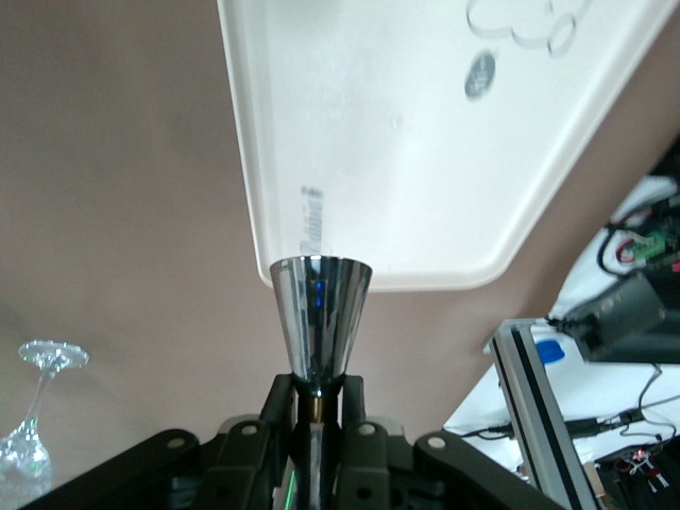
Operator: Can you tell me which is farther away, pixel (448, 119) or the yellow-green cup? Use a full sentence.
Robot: I can't answer that: there isn't a yellow-green cup in the photo.
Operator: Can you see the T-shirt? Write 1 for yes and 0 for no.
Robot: 0
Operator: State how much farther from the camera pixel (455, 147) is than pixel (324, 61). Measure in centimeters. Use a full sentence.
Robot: The range offset of pixel (455, 147) beyond pixel (324, 61) is 5.2 cm.
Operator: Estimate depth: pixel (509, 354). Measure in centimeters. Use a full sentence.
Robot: Pixel (509, 354) appears at a camera distance of 47.0 cm.
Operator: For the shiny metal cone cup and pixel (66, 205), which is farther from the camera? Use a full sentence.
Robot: When the shiny metal cone cup and pixel (66, 205) are compared by camera distance, the farther is pixel (66, 205).
